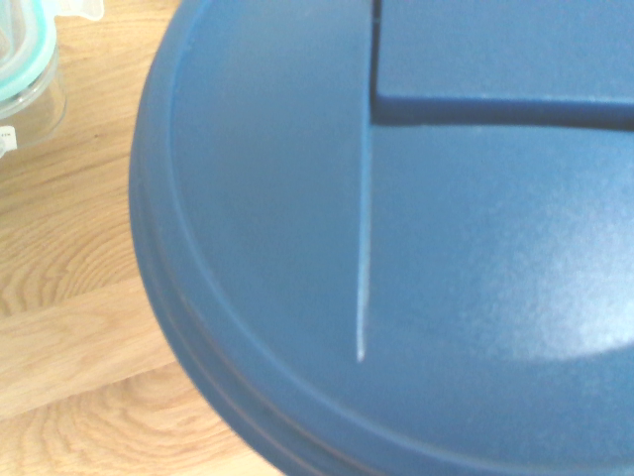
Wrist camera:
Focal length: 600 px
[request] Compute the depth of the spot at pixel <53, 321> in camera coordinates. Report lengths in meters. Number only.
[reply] 0.303
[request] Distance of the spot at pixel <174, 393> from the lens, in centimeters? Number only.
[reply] 29.0
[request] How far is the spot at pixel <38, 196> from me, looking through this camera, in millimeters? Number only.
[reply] 330
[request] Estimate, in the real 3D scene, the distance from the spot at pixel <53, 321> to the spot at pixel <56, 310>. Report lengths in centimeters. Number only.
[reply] 0.6
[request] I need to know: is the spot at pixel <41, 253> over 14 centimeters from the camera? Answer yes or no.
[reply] Yes.
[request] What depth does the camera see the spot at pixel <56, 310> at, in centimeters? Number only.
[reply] 30.5
